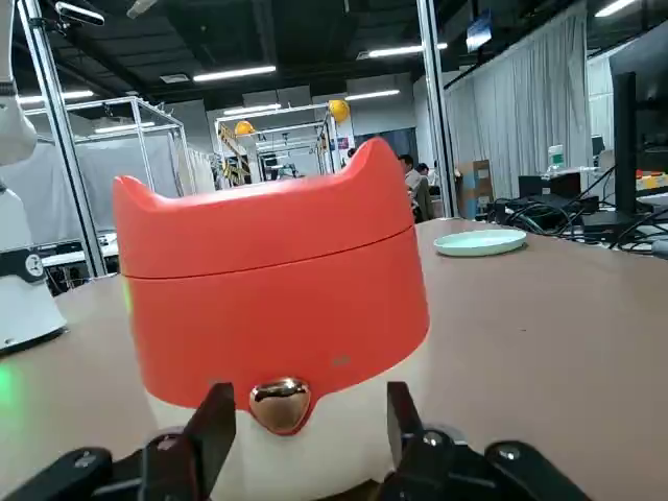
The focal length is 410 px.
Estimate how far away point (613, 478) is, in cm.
21.4
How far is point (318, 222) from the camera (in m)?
0.175
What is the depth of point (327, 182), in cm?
18.0
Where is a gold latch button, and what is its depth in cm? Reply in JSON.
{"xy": [281, 402], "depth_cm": 17.5}
